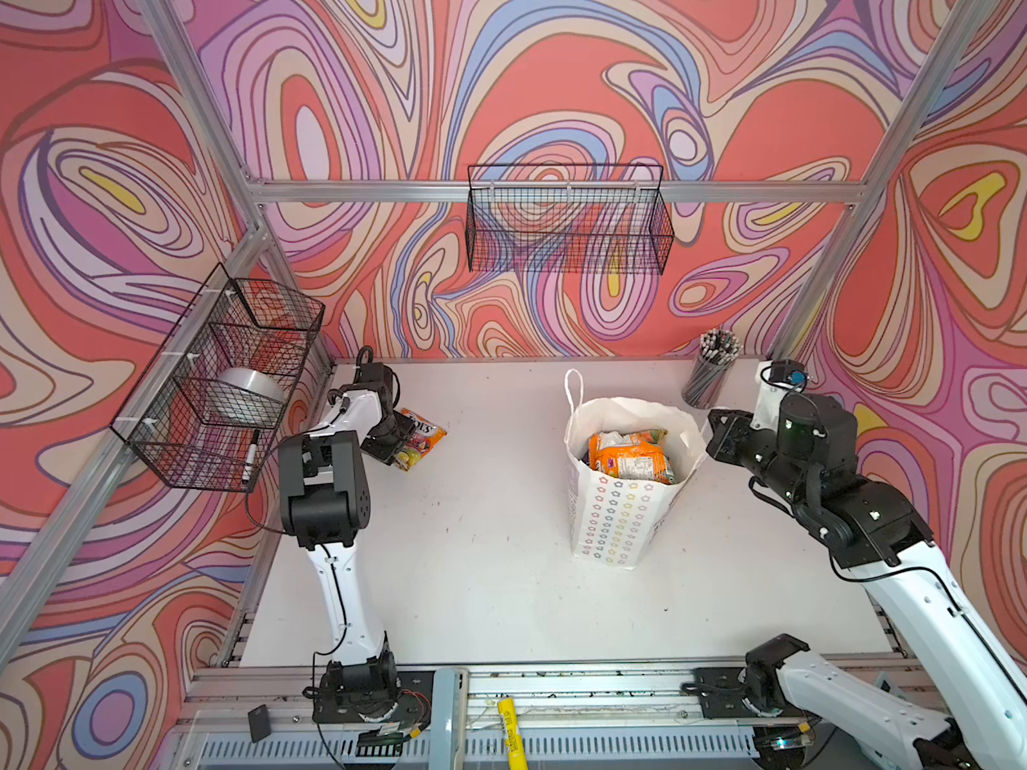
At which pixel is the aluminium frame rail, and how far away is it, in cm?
(486, 191), 90.2 cm
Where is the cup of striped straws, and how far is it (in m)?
(720, 348), 1.016 m
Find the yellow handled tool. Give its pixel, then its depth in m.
(506, 706), 0.715 m
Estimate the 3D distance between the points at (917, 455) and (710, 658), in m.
0.502
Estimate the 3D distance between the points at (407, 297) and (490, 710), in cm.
87.4
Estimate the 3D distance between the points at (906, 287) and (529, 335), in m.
0.780
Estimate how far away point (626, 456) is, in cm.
81.1
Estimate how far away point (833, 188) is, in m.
0.928
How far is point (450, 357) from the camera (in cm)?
127.4
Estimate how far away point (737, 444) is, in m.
0.602
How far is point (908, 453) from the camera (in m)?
0.835
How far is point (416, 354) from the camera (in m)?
1.268
